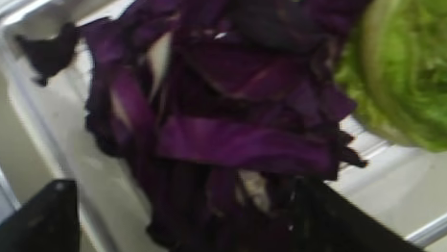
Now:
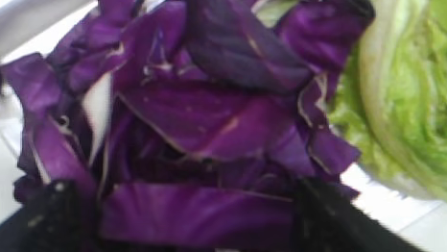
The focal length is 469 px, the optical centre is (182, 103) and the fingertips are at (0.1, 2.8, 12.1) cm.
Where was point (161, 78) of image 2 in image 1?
[205, 40]
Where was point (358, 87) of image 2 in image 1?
[359, 51]
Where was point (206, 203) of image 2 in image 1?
[237, 134]
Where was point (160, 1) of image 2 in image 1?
out of view
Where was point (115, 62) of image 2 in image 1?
[172, 25]
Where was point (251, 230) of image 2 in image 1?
[270, 156]
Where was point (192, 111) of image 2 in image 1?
[230, 63]
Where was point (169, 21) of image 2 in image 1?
out of view
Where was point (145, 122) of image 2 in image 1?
[195, 70]
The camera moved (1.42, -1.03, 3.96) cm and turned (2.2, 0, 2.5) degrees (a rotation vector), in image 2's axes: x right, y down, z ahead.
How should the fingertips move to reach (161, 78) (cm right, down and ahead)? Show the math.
Match in image 1: (205, 40)
Lens distortion: small
Corrected for the turn = (205, 40) rotated by (-2.2, 0, -2.5) degrees = (203, 57)
Parallax in x = 203 − 161 = 42 px
Pixels from centre = 203 − 182 = 21 px
Depth = (focal length × move right − pixels from centre × move ahead) / parallax = (469 × 1.42 − 21 × 3.96) / 42 = (665.98 − 83.16) / 42 = 582.82 / 42 = 13.9 cm
Right of the camera = (x − centre x) × depth / focal length = (161 − 182) × 13.9 / 469 = -0.6 cm
Down from the camera = (y − centre y) × depth / focal length = (78 − 103) × 13.9 / 469 = -0.7 cm
Offset = (right, down, depth) − fingertips = (-0.6, -0.7, 13.9) − (0.1, 2.8, 12.1) = (-0.7, -3.5, 1.8) cm
Between the fingers? no
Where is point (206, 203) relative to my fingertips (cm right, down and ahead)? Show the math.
Match in image 1: (237, 134)
Lens distortion: small
Corrected for the turn = (237, 134) rotated by (-2.2, 0, -2.5) degrees = (239, 150)
Parallax in y = 150 − 203 = -53 px
Pixels from centre = 150 − 103 = 47 px
Depth = (focal length × move down − pixels from centre × move ahead) / parallax = (469 × (-1.03) − 47 × 3.96) / (-53) = (-483.07 − 186.12) / (-53) = -669.19 / (-53) = 12.6 cm
Right of the camera = (x − centre x) × depth / focal length = (206 − 182) × 12.6 / 469 = 0.6 cm
Down from the camera = (y − centre y) × depth / focal length = (203 − 103) × 12.6 / 469 = 2.7 cm
Offset = (right, down, depth) − fingertips = (0.6, 2.7, 12.6) − (0.1, 2.8, 12.1) = (0.5, -0.1, 0.5) cm
Between the fingers? yes
